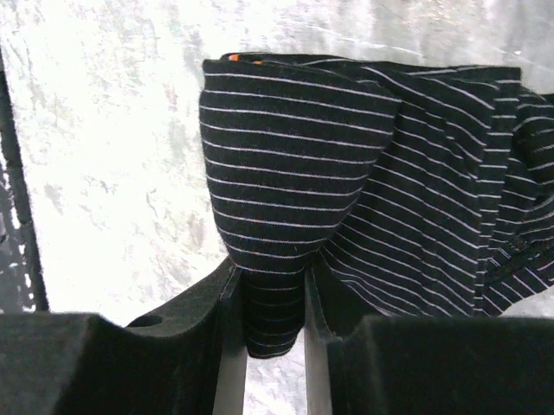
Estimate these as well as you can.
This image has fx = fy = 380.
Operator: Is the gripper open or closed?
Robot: Partly closed, around bunched material.
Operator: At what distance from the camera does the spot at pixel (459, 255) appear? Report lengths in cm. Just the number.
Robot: 12.6
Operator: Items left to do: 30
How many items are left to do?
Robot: There are 30 items left to do.
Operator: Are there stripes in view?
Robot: Yes, thin white stripes.
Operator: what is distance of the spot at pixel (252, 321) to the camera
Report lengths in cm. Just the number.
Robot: 12.3
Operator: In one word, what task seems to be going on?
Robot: Folding
